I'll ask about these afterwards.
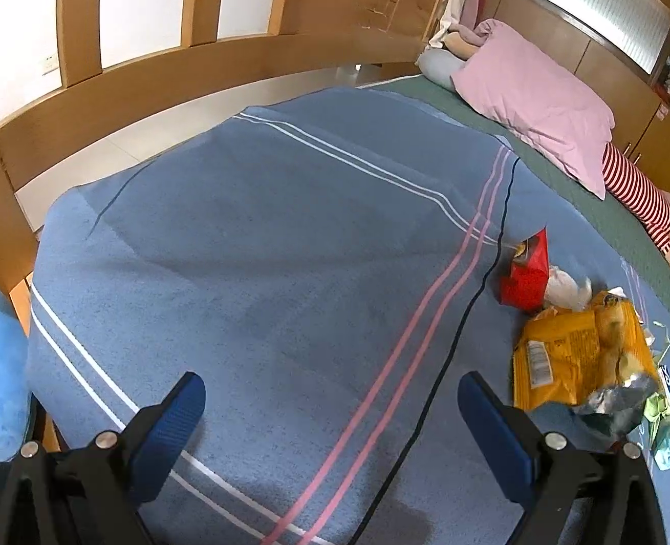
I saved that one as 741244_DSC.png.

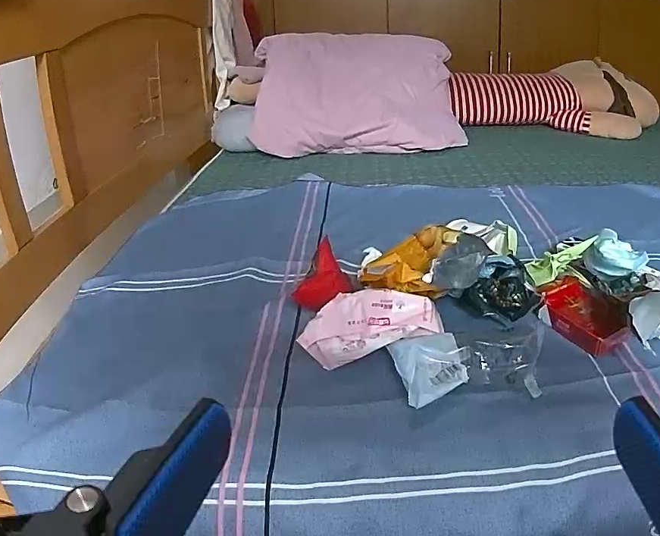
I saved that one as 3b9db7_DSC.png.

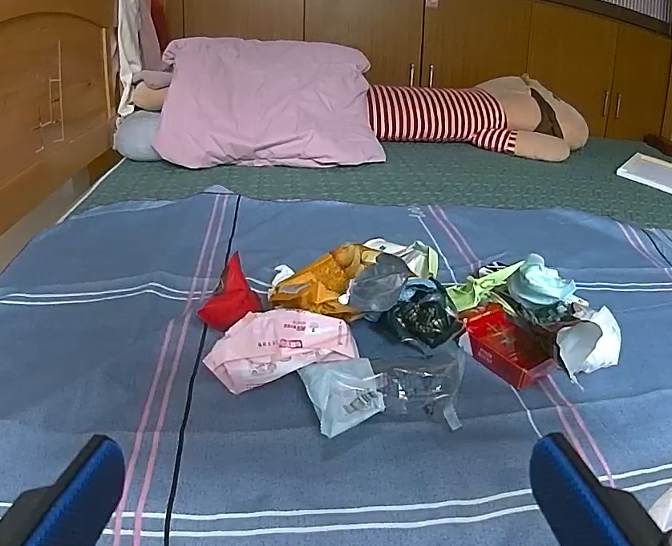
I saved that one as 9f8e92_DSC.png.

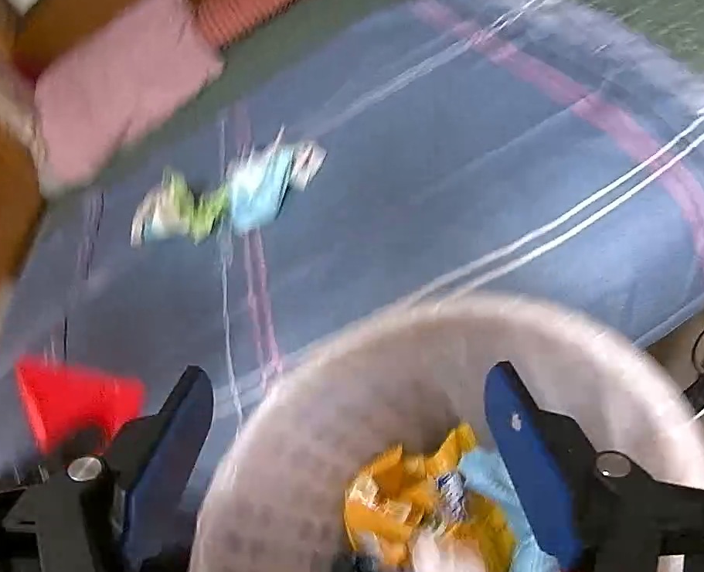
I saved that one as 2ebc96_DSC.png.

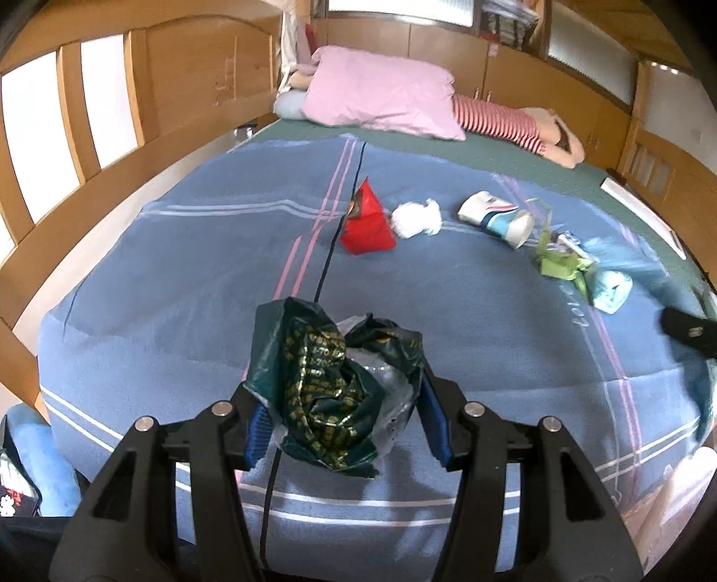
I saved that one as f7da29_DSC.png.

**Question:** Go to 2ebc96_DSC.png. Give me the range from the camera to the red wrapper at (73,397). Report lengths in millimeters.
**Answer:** 197

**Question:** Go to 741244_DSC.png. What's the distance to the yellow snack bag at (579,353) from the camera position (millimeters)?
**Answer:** 165

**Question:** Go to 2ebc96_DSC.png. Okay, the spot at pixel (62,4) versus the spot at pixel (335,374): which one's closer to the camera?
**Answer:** spot at pixel (335,374)

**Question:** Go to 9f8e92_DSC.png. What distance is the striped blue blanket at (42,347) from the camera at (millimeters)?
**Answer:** 435

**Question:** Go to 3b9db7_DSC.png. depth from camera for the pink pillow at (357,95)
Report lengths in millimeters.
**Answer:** 1027

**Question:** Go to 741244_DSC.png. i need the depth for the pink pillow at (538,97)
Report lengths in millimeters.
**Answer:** 576

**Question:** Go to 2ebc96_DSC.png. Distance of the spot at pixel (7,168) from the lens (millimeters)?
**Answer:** 1014

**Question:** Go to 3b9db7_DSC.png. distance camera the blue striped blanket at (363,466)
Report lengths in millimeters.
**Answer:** 319

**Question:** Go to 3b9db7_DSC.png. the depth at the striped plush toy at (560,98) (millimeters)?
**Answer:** 1111

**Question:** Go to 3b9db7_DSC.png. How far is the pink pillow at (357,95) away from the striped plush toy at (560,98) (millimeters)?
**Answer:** 578

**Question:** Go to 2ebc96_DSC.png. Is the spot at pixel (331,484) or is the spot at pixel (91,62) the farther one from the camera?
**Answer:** spot at pixel (91,62)

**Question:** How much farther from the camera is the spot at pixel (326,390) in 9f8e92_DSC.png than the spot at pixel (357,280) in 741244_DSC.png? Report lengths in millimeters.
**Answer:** 156

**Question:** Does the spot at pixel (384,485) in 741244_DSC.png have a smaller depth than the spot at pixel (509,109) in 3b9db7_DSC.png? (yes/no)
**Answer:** yes

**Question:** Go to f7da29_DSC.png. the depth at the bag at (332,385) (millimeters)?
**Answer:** 87

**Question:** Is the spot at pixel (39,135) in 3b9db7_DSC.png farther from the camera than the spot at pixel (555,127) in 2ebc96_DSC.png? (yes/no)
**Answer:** yes

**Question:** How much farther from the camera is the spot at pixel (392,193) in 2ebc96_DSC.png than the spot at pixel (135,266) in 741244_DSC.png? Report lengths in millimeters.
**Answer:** 231

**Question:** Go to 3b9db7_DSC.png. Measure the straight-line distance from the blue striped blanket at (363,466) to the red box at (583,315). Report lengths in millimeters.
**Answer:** 262

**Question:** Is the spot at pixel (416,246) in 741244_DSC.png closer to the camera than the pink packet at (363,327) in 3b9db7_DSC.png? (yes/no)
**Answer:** yes

